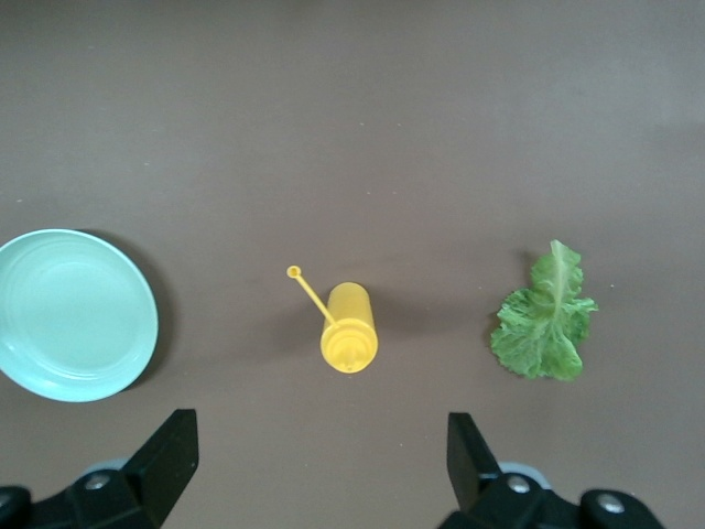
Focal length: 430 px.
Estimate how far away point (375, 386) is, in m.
0.51
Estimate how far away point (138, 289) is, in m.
0.48
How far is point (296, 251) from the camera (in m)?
0.48
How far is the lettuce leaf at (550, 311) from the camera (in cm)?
51.5
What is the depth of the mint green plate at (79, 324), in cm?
49.8
